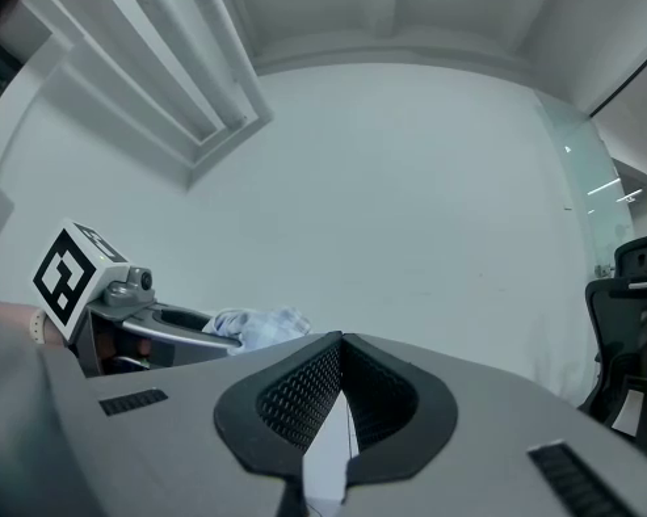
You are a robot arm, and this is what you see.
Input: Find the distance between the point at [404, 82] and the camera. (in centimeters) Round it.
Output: It's roughly 89 cm from the lens.
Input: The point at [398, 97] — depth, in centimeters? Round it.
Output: About 89 cm from the camera.
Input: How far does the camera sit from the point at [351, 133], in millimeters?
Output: Its depth is about 907 mm.
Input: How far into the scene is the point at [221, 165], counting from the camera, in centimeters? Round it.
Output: The depth is 102 cm.
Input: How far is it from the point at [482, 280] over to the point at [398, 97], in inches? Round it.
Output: Straight line: 43 in.
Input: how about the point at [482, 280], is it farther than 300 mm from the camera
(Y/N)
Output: Y
